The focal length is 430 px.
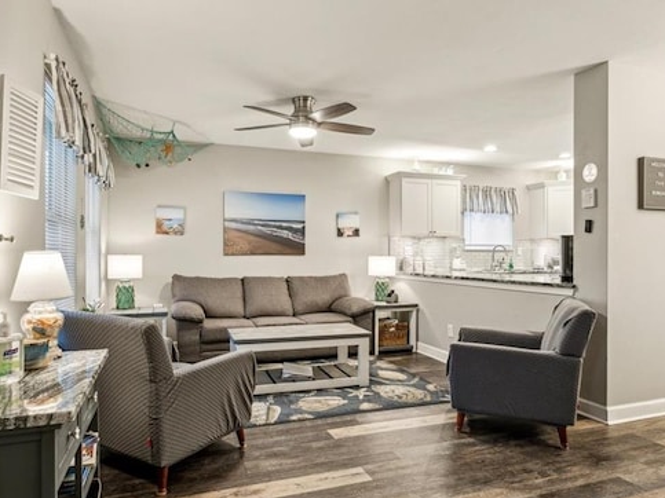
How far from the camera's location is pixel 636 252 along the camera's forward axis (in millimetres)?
3385

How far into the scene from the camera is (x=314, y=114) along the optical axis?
3.70 metres

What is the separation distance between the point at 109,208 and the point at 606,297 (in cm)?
509

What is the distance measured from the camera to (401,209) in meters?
6.14

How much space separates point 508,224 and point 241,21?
230 inches

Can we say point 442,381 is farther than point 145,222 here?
No

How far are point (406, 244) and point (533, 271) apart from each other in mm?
1972

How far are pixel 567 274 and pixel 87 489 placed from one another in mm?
3556

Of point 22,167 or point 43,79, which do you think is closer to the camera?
point 22,167

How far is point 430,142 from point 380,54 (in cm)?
263

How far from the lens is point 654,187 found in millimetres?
3426

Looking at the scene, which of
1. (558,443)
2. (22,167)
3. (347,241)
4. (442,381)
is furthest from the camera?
(347,241)

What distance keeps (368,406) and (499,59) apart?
2795mm

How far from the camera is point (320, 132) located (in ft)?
16.5

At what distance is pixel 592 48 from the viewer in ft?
10.1

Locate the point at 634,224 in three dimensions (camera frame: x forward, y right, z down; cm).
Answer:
(338, 223, -18)

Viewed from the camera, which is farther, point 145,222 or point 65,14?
point 145,222

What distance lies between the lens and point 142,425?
2.19m

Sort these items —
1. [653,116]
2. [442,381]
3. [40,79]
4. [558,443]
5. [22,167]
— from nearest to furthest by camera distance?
1. [22,167]
2. [40,79]
3. [558,443]
4. [653,116]
5. [442,381]

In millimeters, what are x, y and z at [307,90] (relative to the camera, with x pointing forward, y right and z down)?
(3724, -220, -1365)

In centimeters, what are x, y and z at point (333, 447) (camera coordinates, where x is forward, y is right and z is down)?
(276, 0, 126)

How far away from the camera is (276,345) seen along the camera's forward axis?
3.74 metres

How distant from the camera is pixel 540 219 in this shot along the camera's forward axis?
712 cm
